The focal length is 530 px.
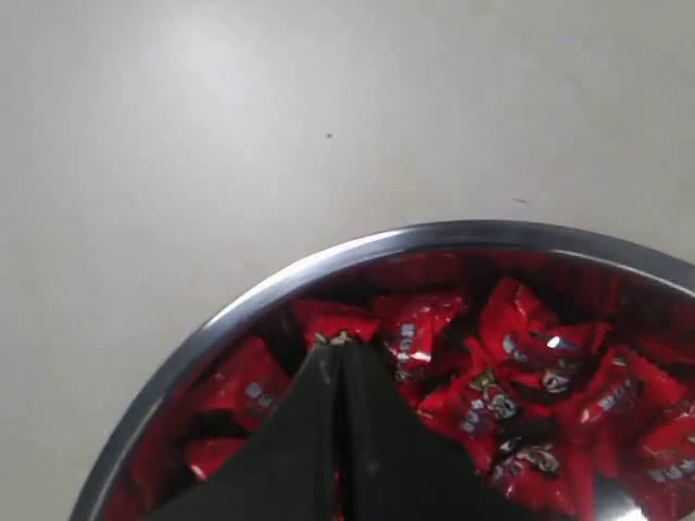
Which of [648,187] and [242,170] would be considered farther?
[242,170]

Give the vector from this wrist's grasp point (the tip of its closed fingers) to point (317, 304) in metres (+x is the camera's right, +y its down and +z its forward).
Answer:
(-0.008, -0.012, 0.042)

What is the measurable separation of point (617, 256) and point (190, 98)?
0.587 ft

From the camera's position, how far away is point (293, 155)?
213 mm

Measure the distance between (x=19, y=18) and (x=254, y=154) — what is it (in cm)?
15.9

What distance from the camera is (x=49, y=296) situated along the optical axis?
22.6 cm

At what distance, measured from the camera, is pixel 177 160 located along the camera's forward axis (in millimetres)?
227

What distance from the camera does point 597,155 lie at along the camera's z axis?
184mm

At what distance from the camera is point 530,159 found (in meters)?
0.19

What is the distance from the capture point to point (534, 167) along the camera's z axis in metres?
0.19

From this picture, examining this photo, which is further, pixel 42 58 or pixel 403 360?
pixel 42 58

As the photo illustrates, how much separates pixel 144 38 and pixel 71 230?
9.4 cm

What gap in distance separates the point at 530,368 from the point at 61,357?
178mm

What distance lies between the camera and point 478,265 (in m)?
0.16

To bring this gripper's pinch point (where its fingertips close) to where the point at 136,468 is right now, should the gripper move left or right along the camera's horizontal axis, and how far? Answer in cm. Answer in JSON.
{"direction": "left", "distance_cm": 6.4}

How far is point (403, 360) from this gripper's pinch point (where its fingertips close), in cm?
4.4

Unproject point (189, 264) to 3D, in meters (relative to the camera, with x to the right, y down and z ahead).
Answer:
(-0.062, 0.011, 0.213)

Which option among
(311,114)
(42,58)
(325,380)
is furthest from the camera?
(42,58)

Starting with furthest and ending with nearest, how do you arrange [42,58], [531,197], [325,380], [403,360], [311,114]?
[42,58] > [311,114] > [531,197] > [403,360] > [325,380]

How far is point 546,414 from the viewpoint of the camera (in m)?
0.15

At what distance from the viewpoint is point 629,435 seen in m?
0.15

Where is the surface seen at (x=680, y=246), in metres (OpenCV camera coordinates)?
(0.106, 0.003, 0.171)

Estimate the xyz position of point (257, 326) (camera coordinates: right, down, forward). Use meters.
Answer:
(-0.026, 0.027, 0.160)

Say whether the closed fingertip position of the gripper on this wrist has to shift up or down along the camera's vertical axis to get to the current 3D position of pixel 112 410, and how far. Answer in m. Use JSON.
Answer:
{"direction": "down", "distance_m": 0.034}

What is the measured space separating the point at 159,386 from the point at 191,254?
0.217 ft

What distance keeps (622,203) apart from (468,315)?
65 millimetres

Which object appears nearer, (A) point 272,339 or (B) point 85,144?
(A) point 272,339
